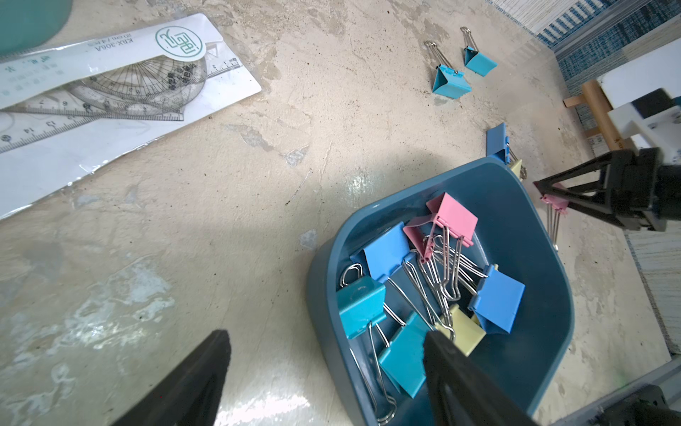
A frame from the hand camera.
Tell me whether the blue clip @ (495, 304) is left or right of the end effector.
right

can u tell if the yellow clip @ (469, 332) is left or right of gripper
right

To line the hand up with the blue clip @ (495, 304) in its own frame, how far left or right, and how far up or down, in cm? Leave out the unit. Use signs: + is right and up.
14.5, -8.0

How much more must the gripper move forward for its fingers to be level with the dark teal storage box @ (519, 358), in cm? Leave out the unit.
6.1

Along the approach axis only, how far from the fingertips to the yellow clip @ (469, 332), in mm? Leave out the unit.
80

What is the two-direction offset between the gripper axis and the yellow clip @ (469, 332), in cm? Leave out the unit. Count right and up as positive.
12.2, -10.0

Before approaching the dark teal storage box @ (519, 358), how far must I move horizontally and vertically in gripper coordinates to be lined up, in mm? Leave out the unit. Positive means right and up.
155, -106

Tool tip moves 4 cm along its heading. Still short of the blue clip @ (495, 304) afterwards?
Yes

